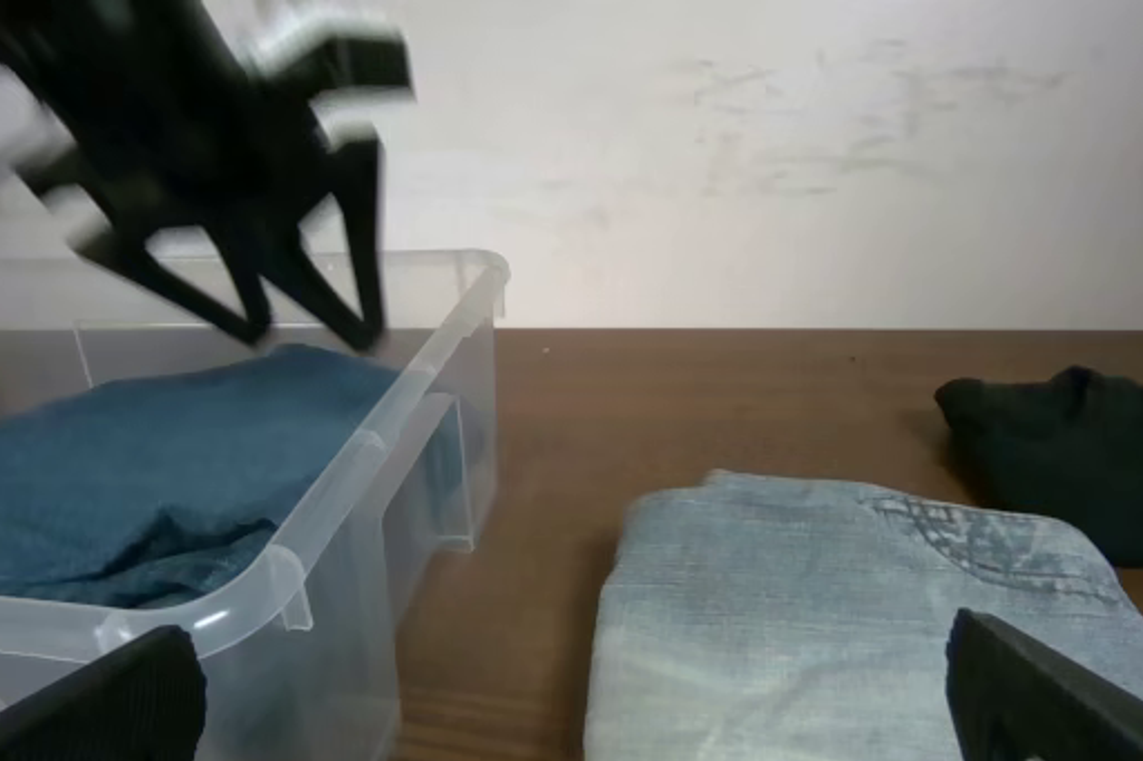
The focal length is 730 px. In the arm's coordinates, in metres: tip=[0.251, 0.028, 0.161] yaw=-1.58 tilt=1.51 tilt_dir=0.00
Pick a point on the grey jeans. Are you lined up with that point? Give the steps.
Grey jeans: at (791, 583)
Spot straight below the gripper: below the image
Offset right in the image ≈ 0.084 m
Offset up in the image ≈ 0.141 m
Image right, in the arm's axes = (cos(yaw), sin(yaw)) = (cos(-1.58), sin(-1.58)) = (-0.009, -1.000)
Image up, in the arm's axes = (-sin(yaw), cos(yaw)) = (1.000, -0.009)
Move = offset right × image right + offset up × image up = 0.084 × (-0.009, -1.000) + 0.141 × (1.000, -0.009) = (0.140, -0.085) m
Target = tip + move = (0.251, 0.028) + (0.140, -0.085) = (0.391, -0.057) m
Length of the move = √(0.140² + (-0.085)²) = 0.164 m
Lined up (within 0.02 m)? 0.164 ≥ 0.02, so no
